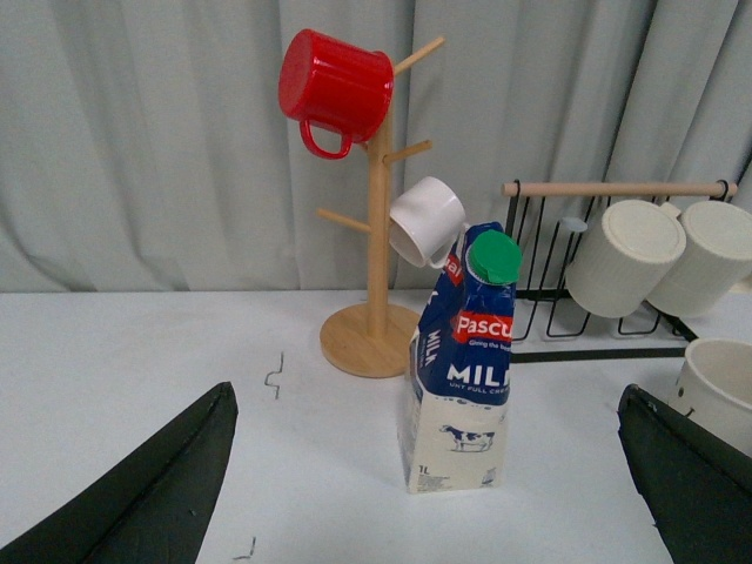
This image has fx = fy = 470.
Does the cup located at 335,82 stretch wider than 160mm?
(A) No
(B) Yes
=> (A) No
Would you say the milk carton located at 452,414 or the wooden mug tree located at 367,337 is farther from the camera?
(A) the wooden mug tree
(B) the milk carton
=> (A) the wooden mug tree
